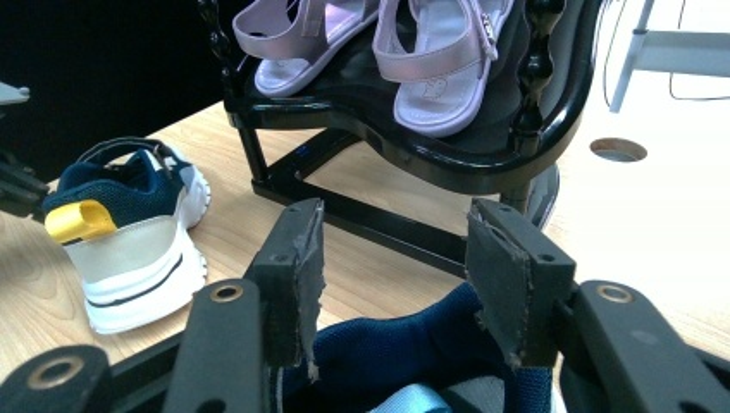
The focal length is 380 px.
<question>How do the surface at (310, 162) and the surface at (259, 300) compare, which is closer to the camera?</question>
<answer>The surface at (259, 300)</answer>
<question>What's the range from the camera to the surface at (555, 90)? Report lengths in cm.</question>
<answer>~21.0 cm</answer>
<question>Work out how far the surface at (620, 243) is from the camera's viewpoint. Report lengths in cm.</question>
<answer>~27.8 cm</answer>
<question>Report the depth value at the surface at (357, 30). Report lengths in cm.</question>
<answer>~30.5 cm</answer>
